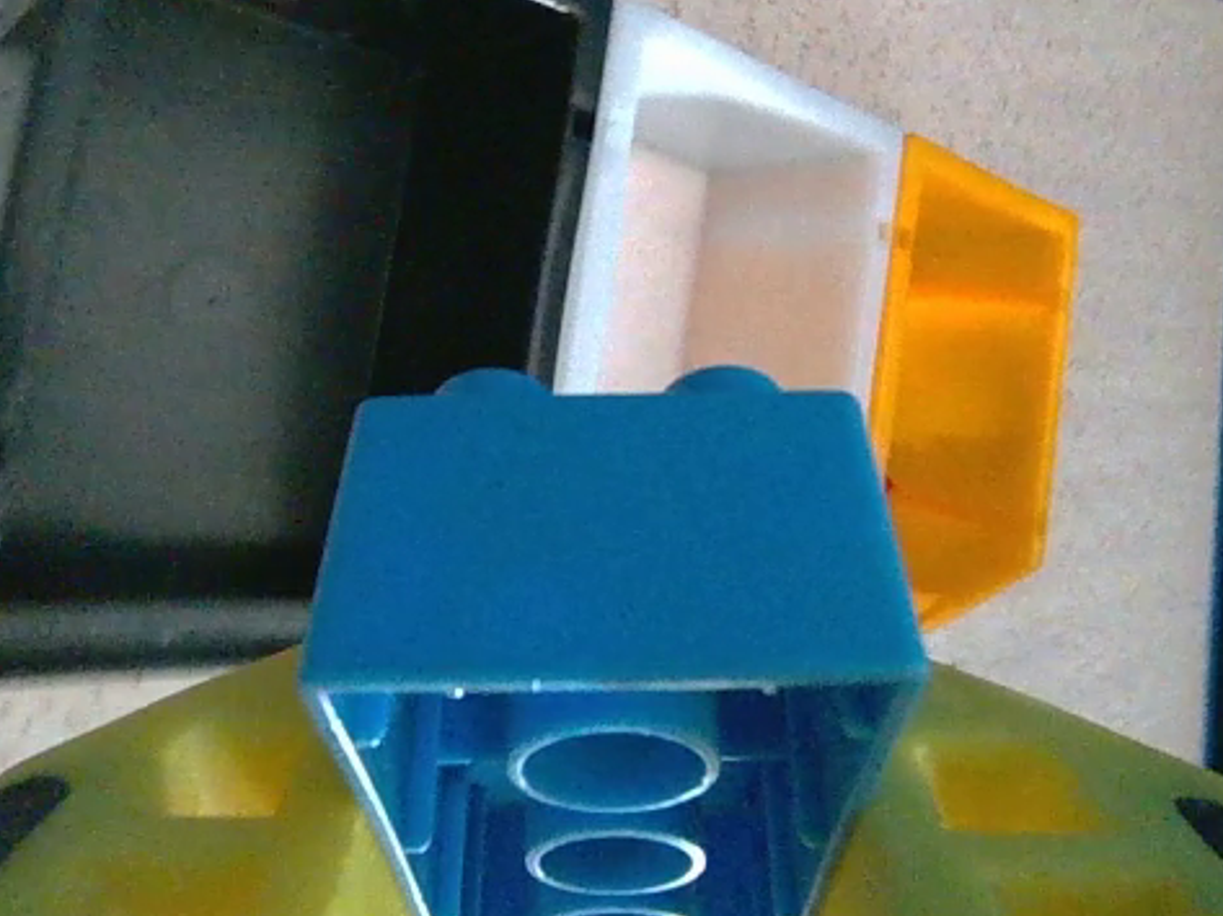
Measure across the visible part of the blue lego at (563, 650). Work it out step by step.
Physical size ≈ 3.5 cm
Edge pixels: (303, 650), (921, 650)
Apparent size = 921 - 303 = 618 px
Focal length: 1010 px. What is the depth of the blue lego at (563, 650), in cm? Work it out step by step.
Distance from the camera = focal length × physical size / apparent size = 1010 × 3.5 / 618 = 5.7 cm
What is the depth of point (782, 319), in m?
0.340
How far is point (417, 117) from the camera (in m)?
0.297
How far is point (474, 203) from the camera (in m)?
0.269
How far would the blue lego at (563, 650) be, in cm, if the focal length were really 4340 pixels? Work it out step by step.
Distance from the camera = focal length × physical size / apparent size = 4340 × 3.5 / 618 = 24.6 cm
